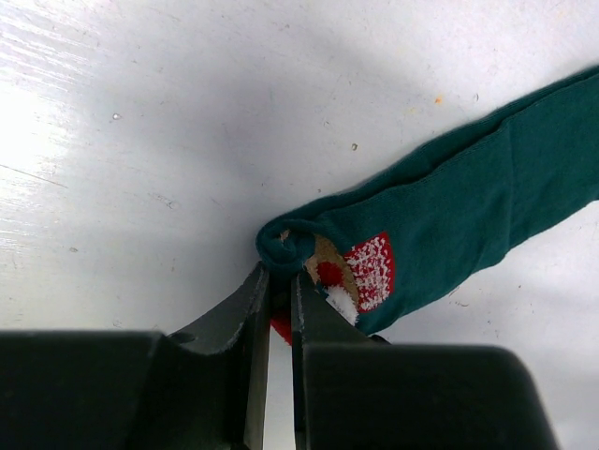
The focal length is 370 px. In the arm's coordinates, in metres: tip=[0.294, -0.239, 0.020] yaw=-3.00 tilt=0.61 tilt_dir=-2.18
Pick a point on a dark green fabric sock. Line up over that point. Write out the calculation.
Dark green fabric sock: at (442, 216)
Going straight down, the gripper lands at: (272, 256)
Offset right in the picture ≈ 0.080 m
Offset up in the picture ≈ 0.011 m
Picture right, in the arm's axes = (cos(yaw), sin(yaw)) = (cos(-3.00), sin(-3.00)) = (-0.990, -0.141)
Picture up, in the arm's axes = (-sin(yaw), cos(yaw)) = (0.141, -0.990)
Move = offset right * picture right + offset up * picture up = 0.080 * (-0.990, -0.141) + 0.011 * (0.141, -0.990) = (-0.078, -0.022) m
Goal = tip + move = (0.294, -0.239) + (-0.078, -0.022) = (0.216, -0.261) m
Length of the move = sqrt((-0.078)^2 + (-0.022)^2) = 0.081 m
Lined up already (within 0.02 m)? 0.081 >= 0.02, so no
